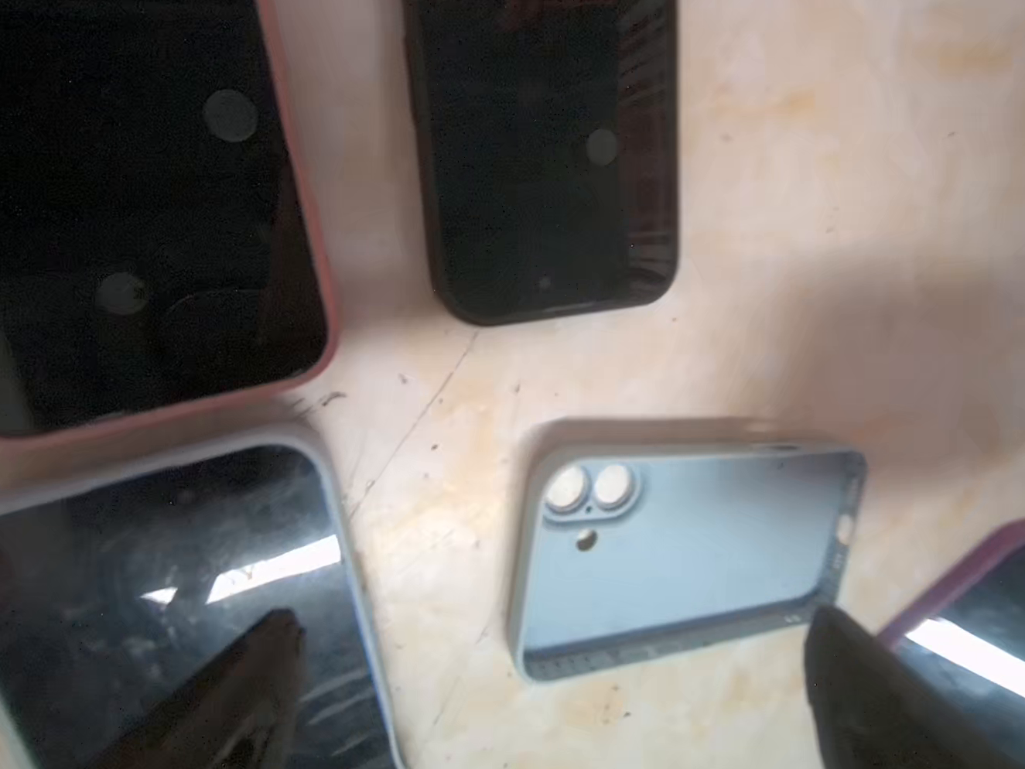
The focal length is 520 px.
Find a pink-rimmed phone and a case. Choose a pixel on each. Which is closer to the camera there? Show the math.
Pink-rimmed phone: at (57, 149), depth ≈ 9.8 cm
Case: at (676, 551), depth ≈ 19.2 cm
Depths: 9.8 < 19.2
Closer: pink-rimmed phone
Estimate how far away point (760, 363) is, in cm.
19.3
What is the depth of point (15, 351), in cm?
10.2
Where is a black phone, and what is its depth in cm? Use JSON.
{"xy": [547, 101], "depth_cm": 13.3}
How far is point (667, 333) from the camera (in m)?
0.17
